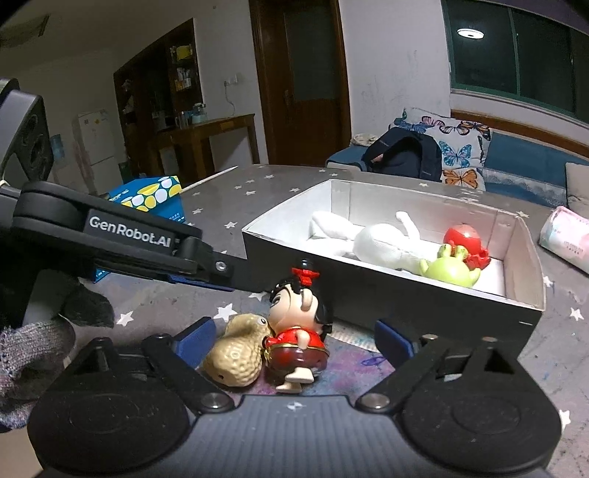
Operator: how far away is the spot at (419, 381) from the camera in this shot
Measure in cm. No need to be exact. Use a full sentence.
Robot: The distance from the camera to the spot at (419, 381) is 6 cm.
Operator: Estimate the depth separation of the spot at (313, 83) relative to the spot at (338, 293). Measure in cm. No need to be exact. Use a full sentence.
Robot: Along the viewing axis, the spot at (313, 83) lies beyond the spot at (338, 293) by 192 cm.
Operator: What depth does the camera see the spot at (109, 67) at? Measure in cm. No need to be exact. Use a full sentence.
Robot: The spot at (109, 67) lies at roughly 296 cm from the camera.
Operator: The spot at (241, 292) is it farther from camera than the spot at (376, 45)? Write 1 for yes and 0 for no.
Robot: 0
Operator: At what distance from the camera does the spot at (97, 111) appear? Measure in cm. No need to be exact. Use a full sentence.
Robot: In this image, the depth of the spot at (97, 111) is roughly 296 cm.
Operator: Measure the spot at (241, 292) to the spot at (97, 111), straight line. Measure in cm. No need to be exact. Use a full sentence.
Robot: From the spot at (241, 292) to the spot at (97, 111) it is 457 cm.
Operator: How much distance lies between the spot at (313, 83) and the spot at (109, 67), point to point? Measure in cm. No need to be exact. Use a full sentence.
Robot: The 3D distance between the spot at (313, 83) and the spot at (109, 67) comes to 372 cm.
